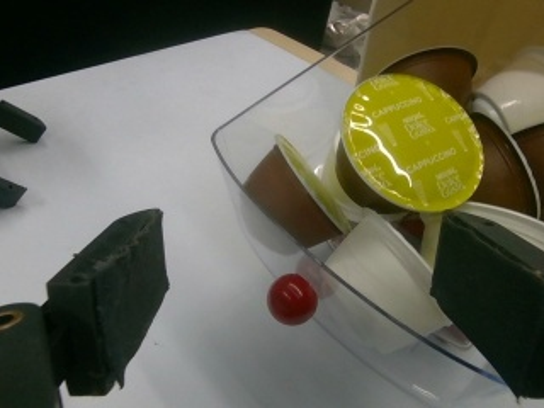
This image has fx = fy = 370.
Input: I'd like to know which is nearer the camera: the surface at (500, 330) or the small red knob at (293, 298).
Output: The surface at (500, 330).
Input: what is distance of the surface at (26, 300) to the camera
Output: Approximately 23.1 cm.
Input: how far is the small red knob at (293, 298) from the surface at (179, 79) in real life
Output: Approximately 38.7 cm.
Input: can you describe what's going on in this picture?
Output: a gripper with dark fingers is over a white table, with a small shiny red ball-like object between its fingers. next to it is a clear plastic container full of coffee-style capsules, some brown and some white, and one has a yellow-green lid that says cappuccino. the background is mostly dark, with something cardboard-colored behind the container.
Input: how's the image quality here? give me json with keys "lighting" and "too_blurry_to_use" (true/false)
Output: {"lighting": "indoor, a bit dim, with a dark background", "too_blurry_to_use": false}
